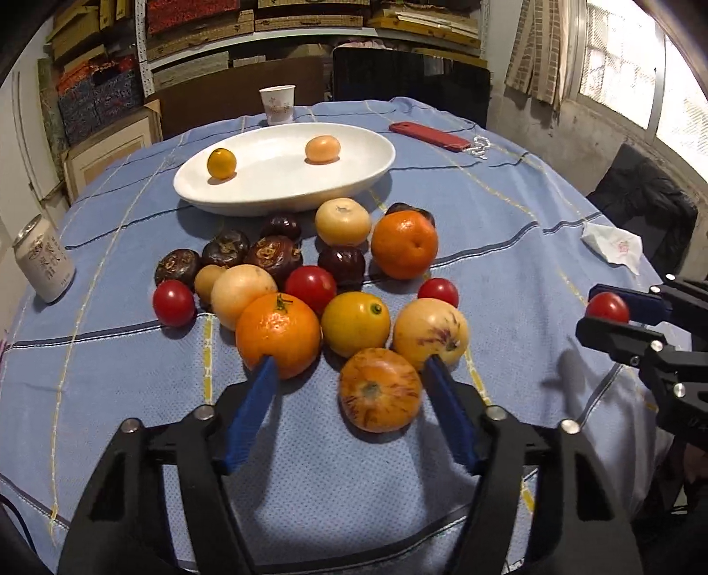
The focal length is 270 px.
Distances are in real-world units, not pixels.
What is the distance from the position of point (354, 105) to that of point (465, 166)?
40.4 cm

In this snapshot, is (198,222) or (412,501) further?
(198,222)

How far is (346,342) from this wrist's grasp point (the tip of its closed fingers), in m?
0.010

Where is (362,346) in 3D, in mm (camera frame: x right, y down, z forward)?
(6, 27, 131)

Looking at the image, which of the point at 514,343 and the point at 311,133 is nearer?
the point at 514,343

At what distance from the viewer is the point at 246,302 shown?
0.141 m

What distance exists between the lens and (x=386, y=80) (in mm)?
2174

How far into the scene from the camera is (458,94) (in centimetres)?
118.2

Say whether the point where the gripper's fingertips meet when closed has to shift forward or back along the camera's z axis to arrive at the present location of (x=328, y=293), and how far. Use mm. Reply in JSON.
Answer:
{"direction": "forward", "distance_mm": 26}

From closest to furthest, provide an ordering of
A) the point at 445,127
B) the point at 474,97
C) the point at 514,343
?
1. the point at 514,343
2. the point at 445,127
3. the point at 474,97

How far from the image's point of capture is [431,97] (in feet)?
4.167

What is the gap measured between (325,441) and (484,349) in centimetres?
11.0

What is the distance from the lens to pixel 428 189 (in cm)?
28.8

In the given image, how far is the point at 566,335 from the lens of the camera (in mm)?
154

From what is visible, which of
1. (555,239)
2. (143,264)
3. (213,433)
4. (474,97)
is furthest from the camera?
(474,97)

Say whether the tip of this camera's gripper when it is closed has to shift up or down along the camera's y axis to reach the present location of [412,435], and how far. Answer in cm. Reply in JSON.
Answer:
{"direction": "down", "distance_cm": 3.8}

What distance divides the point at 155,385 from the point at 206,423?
10.6cm

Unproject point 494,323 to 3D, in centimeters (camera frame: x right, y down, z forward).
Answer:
(9.9, 2.2, 16.7)

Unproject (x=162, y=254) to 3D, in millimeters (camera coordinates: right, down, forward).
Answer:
(-177, -35, 211)

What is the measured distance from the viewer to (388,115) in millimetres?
526

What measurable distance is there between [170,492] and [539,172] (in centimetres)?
54.7

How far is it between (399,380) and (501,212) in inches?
9.62

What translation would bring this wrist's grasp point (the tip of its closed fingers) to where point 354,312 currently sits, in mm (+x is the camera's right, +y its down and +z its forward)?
(3, -24, 1)

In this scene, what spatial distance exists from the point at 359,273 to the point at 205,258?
0.113 meters

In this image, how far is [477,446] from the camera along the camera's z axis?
0.204 feet

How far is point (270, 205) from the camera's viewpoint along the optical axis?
199 millimetres

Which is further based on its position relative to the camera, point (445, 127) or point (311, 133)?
point (445, 127)
